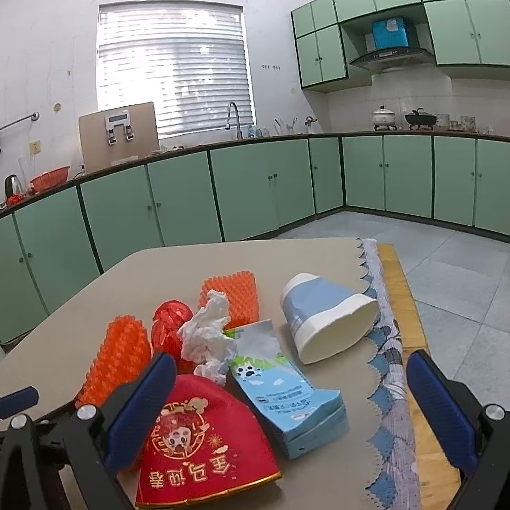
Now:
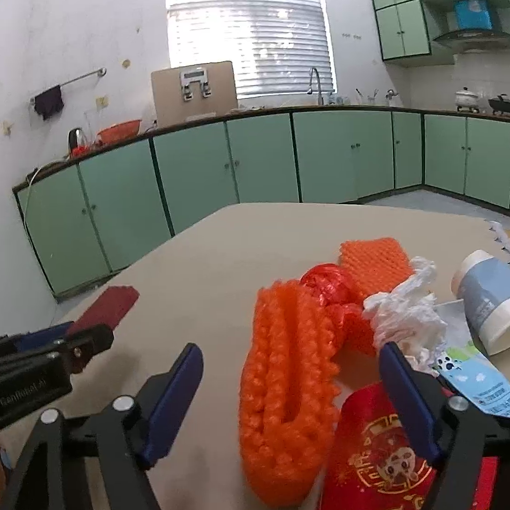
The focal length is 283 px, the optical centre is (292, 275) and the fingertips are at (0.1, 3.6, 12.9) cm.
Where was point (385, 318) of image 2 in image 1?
[184, 338]
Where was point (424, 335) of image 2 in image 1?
[215, 349]
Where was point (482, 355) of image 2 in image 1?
[289, 363]
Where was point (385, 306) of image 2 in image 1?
[184, 329]
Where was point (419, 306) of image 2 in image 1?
[206, 327]
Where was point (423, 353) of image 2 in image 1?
[209, 363]
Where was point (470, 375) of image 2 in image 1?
[268, 380]
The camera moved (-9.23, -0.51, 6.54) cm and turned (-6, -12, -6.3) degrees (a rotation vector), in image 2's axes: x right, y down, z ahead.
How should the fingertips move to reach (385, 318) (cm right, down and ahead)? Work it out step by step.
Same point in image 1: (184, 338)
Lens distortion: too large to triangulate
Depth by eye ≈ 14.9 cm
Right of the camera ≈ 5.1 cm
Down from the camera ≈ 2.4 cm
Offset = (right, down, depth) − fingertips = (5.1, 2.4, 14.9) − (0.1, 3.6, 12.9) = (5.0, -1.2, 2.0) cm
Between the fingers? no
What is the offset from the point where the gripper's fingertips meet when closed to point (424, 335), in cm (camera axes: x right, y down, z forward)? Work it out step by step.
Same point in image 1: (215, 349)
Lens distortion: too large to triangulate
Depth by eye ≈ 14.3 cm
Right of the camera ≈ 7.4 cm
Down from the camera ≈ 3.4 cm
Offset = (right, down, depth) − fingertips = (7.4, 3.4, 14.3) − (0.1, 3.6, 12.9) = (7.3, -0.2, 1.4) cm
Between the fingers? no
